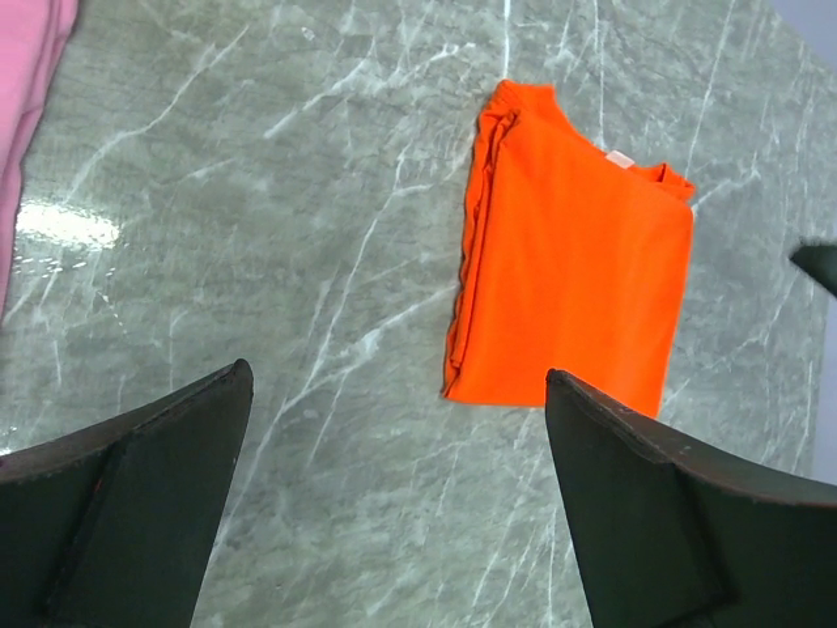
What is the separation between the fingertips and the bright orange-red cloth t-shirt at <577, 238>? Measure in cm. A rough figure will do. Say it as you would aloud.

twenty-eight centimetres

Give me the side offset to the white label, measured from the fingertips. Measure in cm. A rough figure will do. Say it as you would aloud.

right: seventeen centimetres

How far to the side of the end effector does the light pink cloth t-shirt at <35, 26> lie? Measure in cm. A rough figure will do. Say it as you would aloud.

left: fifteen centimetres

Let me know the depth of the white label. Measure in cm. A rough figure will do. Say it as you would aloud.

forty-three centimetres

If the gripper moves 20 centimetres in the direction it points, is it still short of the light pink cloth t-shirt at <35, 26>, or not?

no

